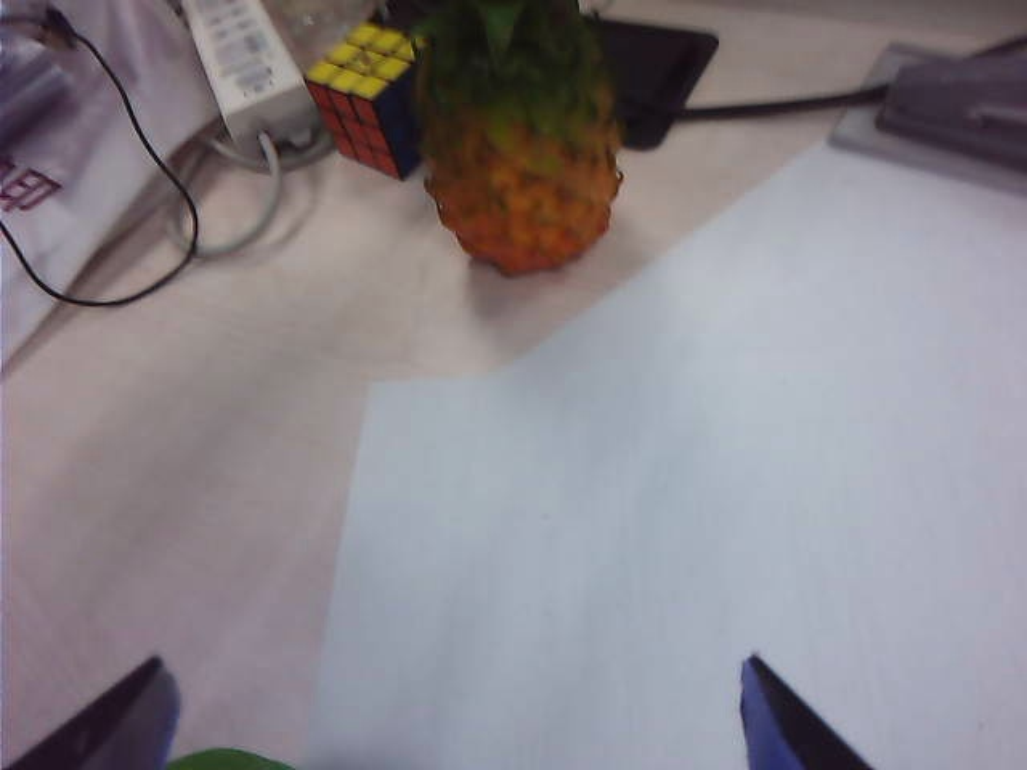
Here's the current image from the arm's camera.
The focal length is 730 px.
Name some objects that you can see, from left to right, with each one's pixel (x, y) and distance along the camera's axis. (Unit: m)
- white plastic bag: [66, 178]; 0.469 m
- white power strip: [257, 87]; 0.461 m
- rubik's cube: [361, 90]; 0.416 m
- pineapple: [520, 132]; 0.314 m
- white paper sheet: [798, 437]; 0.320 m
- dark gray plastic device: [974, 106]; 0.369 m

